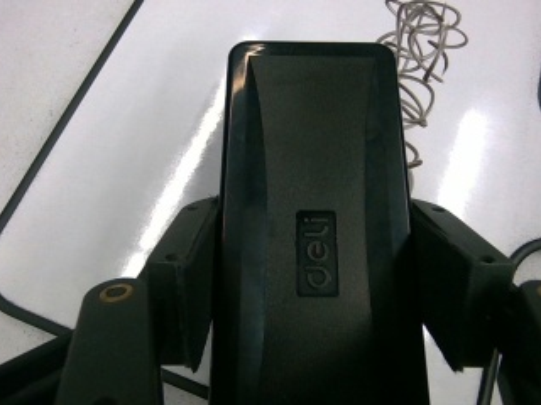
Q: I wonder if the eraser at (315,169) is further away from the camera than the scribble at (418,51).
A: No.
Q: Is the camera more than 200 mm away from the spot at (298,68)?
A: No.
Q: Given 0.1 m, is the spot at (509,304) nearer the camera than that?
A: Yes.
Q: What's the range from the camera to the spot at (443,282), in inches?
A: 2.8 in.
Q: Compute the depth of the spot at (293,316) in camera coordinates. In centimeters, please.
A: 7.5 cm.
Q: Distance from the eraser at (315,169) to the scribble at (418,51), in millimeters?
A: 90 mm.
